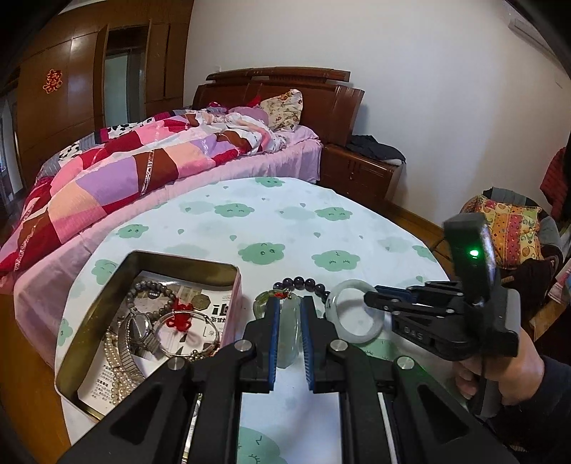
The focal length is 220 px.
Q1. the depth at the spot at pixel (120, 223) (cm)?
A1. Looks like 58.3 centimeters.

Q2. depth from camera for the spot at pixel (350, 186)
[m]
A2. Around 1.429 meters.

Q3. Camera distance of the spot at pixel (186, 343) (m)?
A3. About 0.189 meters.

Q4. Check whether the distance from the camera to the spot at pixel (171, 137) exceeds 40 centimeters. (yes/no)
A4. Yes.

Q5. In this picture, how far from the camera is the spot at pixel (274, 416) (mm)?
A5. Approximately 147 millimeters.

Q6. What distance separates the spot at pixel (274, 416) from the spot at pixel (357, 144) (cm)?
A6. I'd say 161.8 centimeters.

